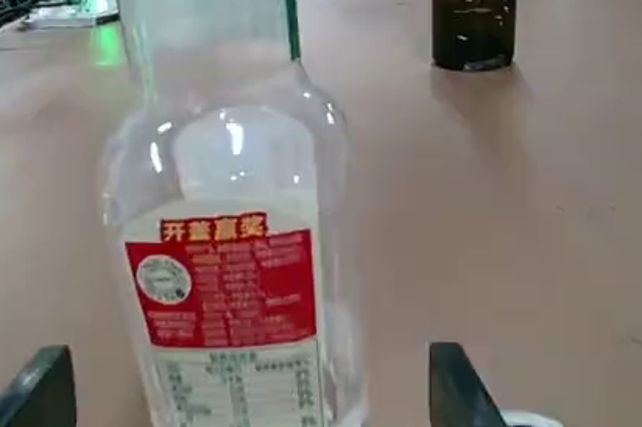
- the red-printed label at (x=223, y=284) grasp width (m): 0.040
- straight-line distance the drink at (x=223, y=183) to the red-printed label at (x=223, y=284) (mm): 23
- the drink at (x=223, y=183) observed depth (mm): 128
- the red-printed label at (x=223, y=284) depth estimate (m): 0.132
